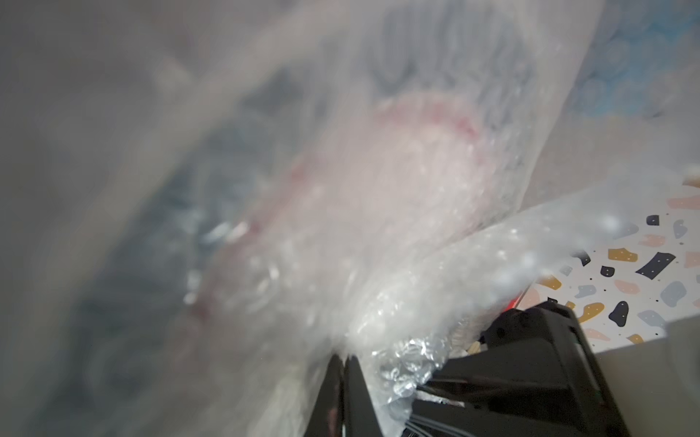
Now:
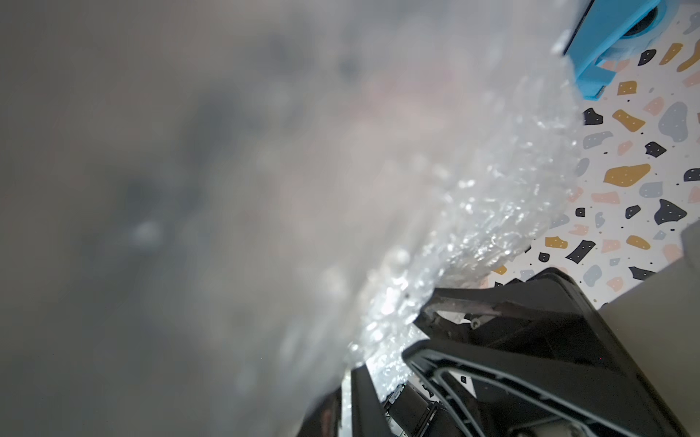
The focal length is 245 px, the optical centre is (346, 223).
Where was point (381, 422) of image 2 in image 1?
moved
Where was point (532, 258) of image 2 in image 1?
[587, 273]
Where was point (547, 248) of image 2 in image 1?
[604, 263]
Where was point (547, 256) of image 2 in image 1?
[605, 271]
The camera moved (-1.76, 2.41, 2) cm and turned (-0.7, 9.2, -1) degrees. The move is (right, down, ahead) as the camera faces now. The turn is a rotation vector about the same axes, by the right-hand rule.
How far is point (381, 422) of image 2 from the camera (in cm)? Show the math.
In image 1: it moved, so can't triangulate
Estimated depth ≈ 6.1 cm
